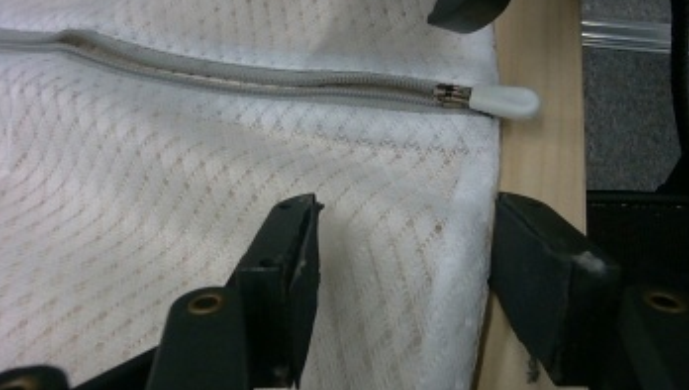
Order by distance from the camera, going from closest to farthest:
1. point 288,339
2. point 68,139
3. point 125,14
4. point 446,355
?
point 288,339
point 446,355
point 68,139
point 125,14

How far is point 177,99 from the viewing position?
0.470ft

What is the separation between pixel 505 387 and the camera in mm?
93

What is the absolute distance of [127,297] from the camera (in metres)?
0.106

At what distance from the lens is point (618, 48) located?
36.88 inches

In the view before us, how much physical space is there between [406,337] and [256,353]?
0.033 meters

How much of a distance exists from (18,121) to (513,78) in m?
0.165

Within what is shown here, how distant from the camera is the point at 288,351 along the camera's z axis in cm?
6.8

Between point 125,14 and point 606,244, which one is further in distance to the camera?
point 606,244

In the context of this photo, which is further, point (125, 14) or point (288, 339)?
point (125, 14)

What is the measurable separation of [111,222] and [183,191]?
0.92 inches

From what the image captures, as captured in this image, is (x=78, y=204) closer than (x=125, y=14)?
Yes

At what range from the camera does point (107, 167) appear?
0.425ft

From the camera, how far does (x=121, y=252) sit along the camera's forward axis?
4.52 inches

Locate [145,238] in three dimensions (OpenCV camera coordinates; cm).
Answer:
(-5.2, 1.2, 11.6)

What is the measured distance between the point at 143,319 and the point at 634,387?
0.325ft

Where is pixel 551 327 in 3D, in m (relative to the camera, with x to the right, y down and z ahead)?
(0.035, 0.023, 0.071)

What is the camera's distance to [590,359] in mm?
69

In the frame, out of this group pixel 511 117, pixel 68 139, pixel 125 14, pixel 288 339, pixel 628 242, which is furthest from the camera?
pixel 628 242

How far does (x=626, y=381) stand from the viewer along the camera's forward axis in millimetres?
61

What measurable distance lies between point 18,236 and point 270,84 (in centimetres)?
8.3

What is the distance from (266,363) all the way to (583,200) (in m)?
0.089

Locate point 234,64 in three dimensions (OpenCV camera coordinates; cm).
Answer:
(-3.5, -4.2, 14.1)
